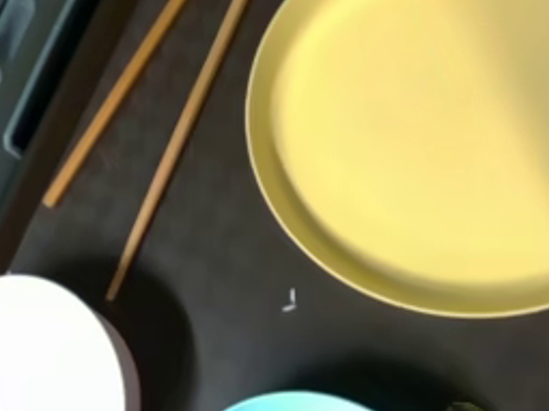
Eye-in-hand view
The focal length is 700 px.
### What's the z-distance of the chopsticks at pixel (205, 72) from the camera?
366 mm

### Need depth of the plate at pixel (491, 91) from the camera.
338 mm

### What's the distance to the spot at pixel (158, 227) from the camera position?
358 mm

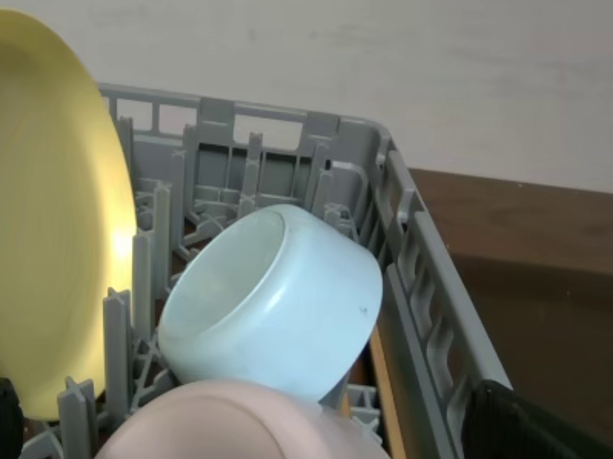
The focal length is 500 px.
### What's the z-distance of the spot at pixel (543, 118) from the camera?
620 mm

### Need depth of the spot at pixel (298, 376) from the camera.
206 mm

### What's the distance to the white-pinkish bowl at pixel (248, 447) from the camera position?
144 mm

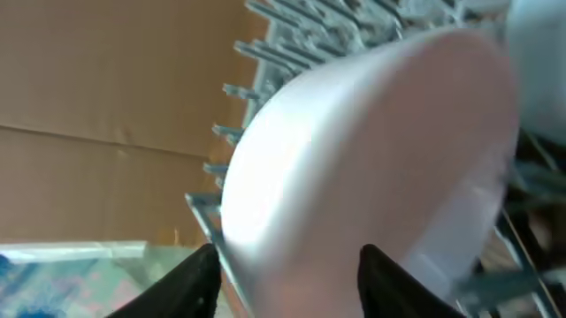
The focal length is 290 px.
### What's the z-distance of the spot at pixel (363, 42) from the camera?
286 mm

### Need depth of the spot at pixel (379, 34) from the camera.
274 mm

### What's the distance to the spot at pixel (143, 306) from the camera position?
59 mm

